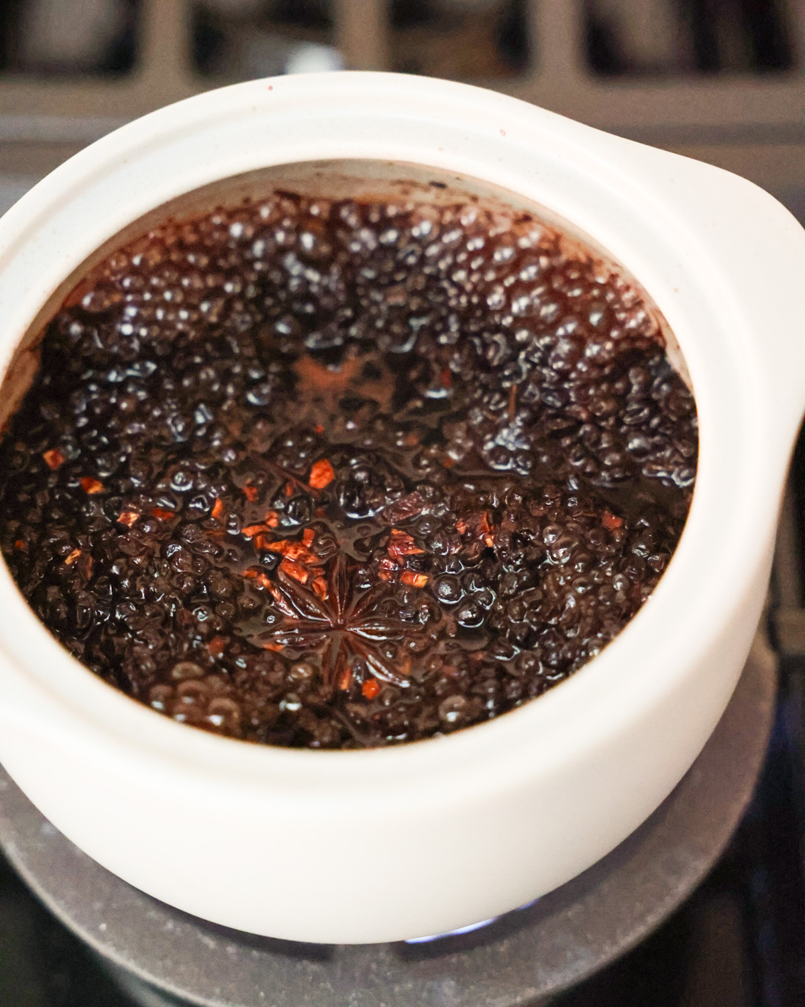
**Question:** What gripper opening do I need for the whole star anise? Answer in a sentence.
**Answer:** The estimated width of the whole star anise is 2.9cm.

